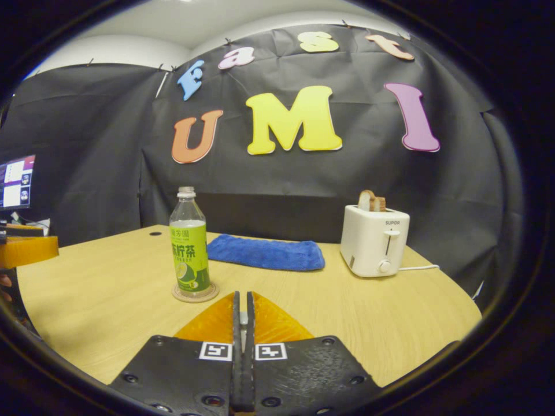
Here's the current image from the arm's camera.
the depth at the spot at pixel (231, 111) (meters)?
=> 0.726 meters
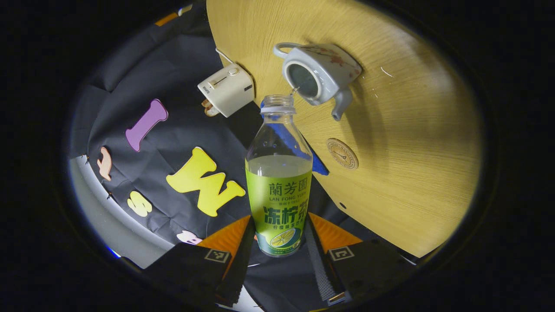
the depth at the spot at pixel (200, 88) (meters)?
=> 0.309 meters
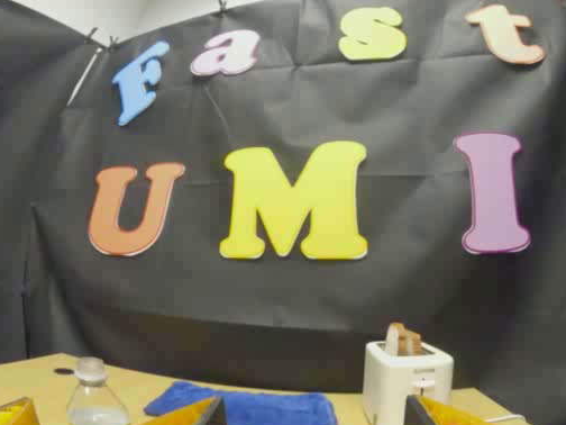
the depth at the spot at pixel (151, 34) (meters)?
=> 1.271 meters
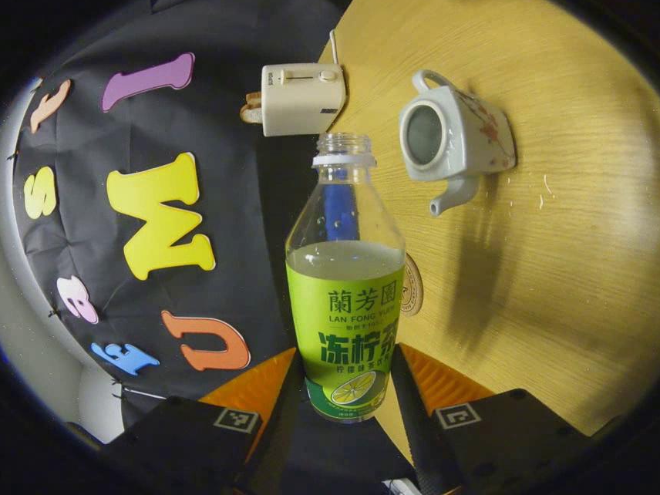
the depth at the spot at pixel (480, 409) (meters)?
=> 0.059 meters
